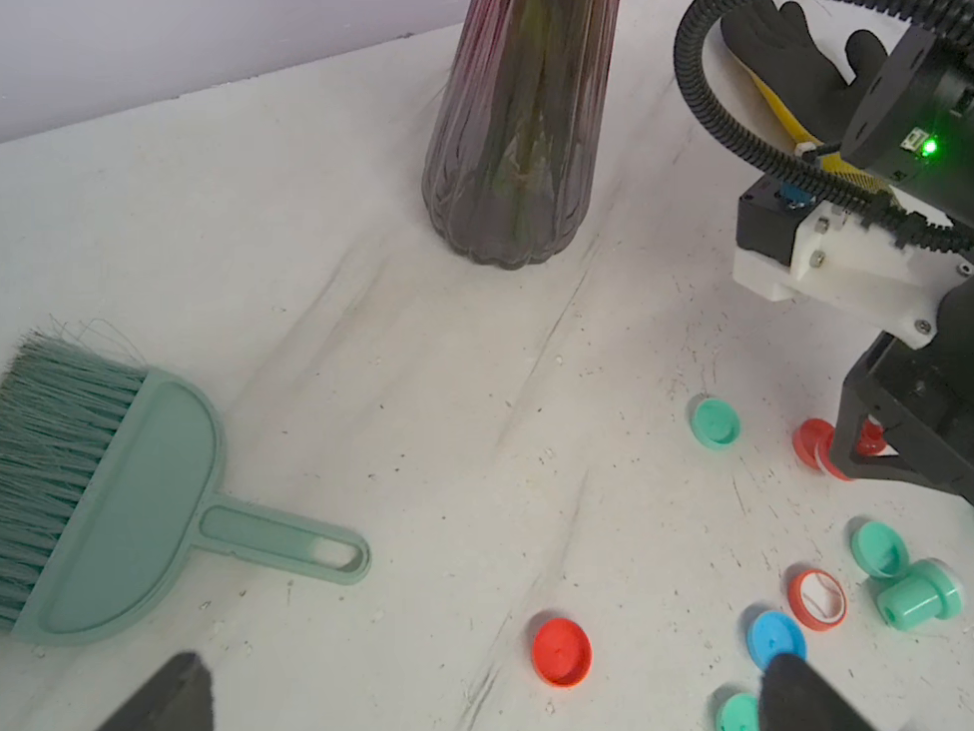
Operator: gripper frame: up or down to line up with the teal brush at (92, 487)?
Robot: Move the gripper down.
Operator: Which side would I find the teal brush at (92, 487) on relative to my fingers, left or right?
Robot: Pretty sure it's left.
